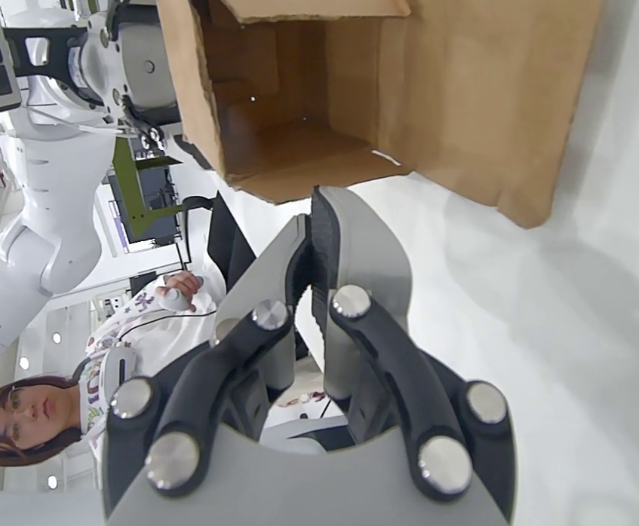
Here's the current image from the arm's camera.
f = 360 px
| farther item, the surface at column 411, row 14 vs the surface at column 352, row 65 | the surface at column 352, row 65 |
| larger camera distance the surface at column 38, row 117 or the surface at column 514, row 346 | the surface at column 38, row 117 |
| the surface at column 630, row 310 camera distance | 9.6 cm |
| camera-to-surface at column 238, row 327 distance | 8.6 cm |
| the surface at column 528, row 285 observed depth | 12.5 cm |
